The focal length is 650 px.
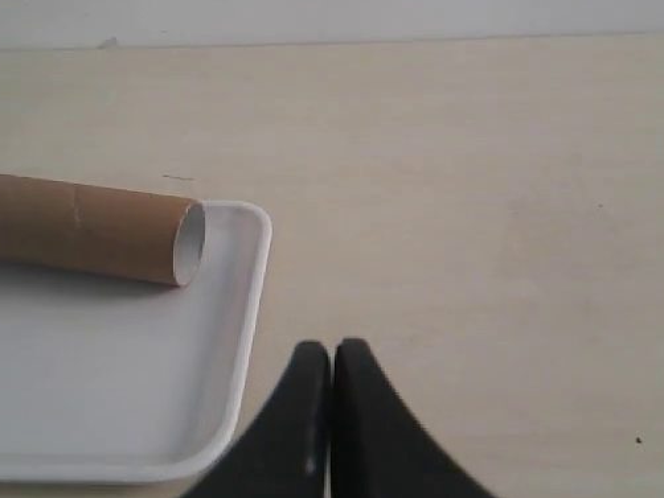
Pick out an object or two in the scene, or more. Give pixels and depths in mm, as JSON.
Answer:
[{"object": "tray", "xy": [89, 386], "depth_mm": 327}, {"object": "empty cardboard tube", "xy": [49, 222], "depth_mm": 360}]

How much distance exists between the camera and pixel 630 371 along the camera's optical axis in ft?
1.056

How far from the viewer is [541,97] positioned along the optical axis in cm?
54.9

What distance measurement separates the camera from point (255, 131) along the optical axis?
520mm

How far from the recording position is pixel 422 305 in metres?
0.362

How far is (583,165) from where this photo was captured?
464 millimetres

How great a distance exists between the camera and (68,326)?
35.8 centimetres

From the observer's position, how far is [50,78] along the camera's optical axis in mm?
613

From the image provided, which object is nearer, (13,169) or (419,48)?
(13,169)

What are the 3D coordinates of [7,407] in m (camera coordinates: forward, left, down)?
(0.319, 0.154, 0.075)

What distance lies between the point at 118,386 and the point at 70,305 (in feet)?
0.231

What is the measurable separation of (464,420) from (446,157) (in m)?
0.229

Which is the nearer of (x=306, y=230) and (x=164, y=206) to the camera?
(x=164, y=206)

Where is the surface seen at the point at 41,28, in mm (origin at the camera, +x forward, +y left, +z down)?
(649, 291, -221)

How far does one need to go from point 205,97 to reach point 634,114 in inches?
14.11

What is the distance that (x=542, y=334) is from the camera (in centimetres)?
34.2

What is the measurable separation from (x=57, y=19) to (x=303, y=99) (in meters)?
0.279

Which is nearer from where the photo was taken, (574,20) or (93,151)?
(93,151)
